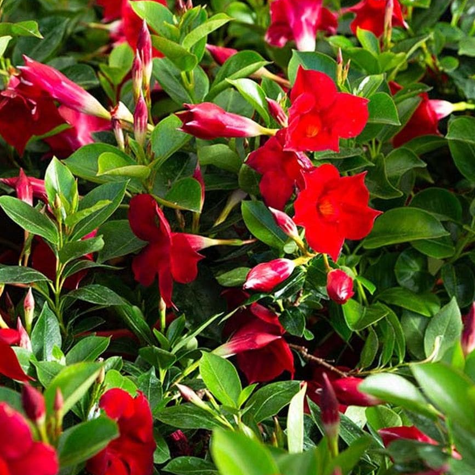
Q1. The flower bud at 217,122 width?
A1. about 1.8 cm

Q2. How long is the flower bud at 217,122, as best you can tell?
A2. about 5.6 cm

